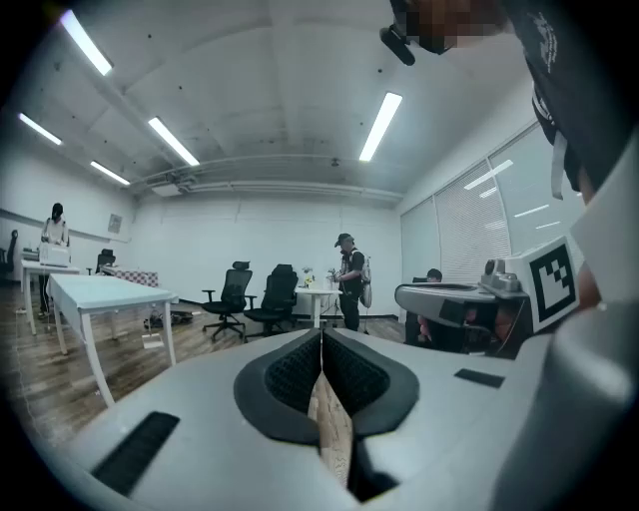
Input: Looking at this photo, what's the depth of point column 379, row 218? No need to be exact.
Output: 11ft.
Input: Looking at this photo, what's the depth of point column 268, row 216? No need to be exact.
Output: 11ft.
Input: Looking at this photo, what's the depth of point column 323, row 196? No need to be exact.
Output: 11ft.
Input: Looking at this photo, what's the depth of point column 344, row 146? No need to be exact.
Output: 9ft.
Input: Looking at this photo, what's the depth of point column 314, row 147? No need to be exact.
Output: 10ft.
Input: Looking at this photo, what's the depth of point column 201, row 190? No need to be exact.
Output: 9ft.
